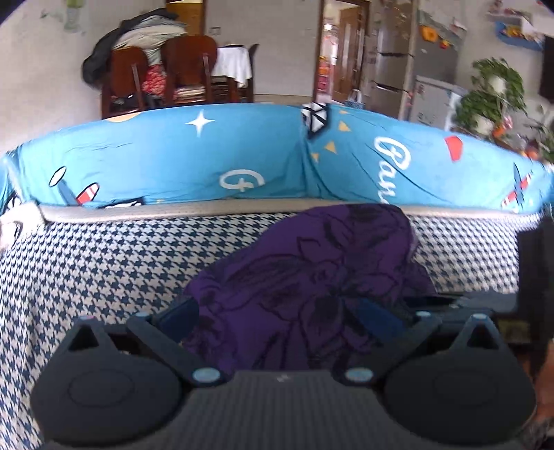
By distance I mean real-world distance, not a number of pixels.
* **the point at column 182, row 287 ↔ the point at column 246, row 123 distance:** 11.6 inches
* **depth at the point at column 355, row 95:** 105.3 inches
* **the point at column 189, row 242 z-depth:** 15.2 inches
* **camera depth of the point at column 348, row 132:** 17.4 inches
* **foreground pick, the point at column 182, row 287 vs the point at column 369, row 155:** The point at column 182, row 287
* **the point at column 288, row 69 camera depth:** 136.2 inches
